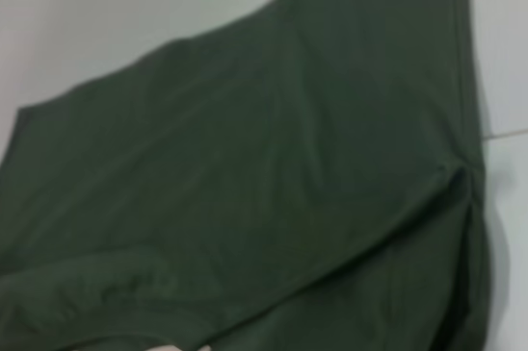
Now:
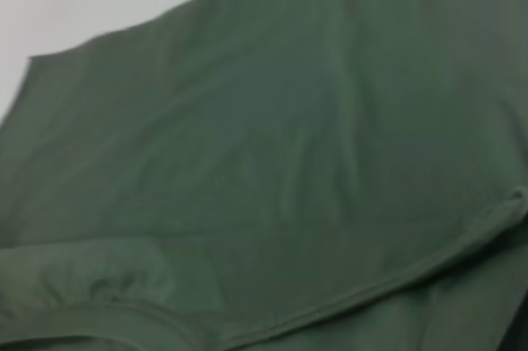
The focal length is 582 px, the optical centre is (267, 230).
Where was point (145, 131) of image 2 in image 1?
[107, 242]
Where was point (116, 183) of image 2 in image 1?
[83, 298]
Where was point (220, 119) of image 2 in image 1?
[177, 228]
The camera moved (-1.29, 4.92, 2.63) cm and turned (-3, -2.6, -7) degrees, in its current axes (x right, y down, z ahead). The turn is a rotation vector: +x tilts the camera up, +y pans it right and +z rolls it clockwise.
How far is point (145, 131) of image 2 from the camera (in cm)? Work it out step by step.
Same point in image 1: (107, 242)
Lens distortion: small
Corrected for the turn = (107, 242) rotated by (3, 2.6, 7) degrees = (136, 194)
Disparity in y = 194 − 131 = 63 px
Pixels from centre = 194 − 230 = -36 px
Depth = (focal length × move down − pixels from centre × move ahead) / disparity = (582 × 4.92 − (-36) × 2.63) / 63 = (2863.44 − (-94.68)) / 63 = 2958.12 / 63 = 47.0 cm
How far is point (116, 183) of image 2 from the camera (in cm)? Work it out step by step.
Same point in image 1: (83, 298)
Lens distortion: small
Corrected for the turn = (83, 298) rotated by (3, 2.6, 7) degrees = (107, 246)
Disparity in y = 246 − 183 = 63 px
Pixels from centre = 246 − 230 = 16 px
Depth = (focal length × move down − pixels from centre × move ahead) / disparity = (582 × 4.92 − 16 × 2.63) / 63 = (2863.44 − 42.08) / 63 = 2821.36 / 63 = 44.8 cm
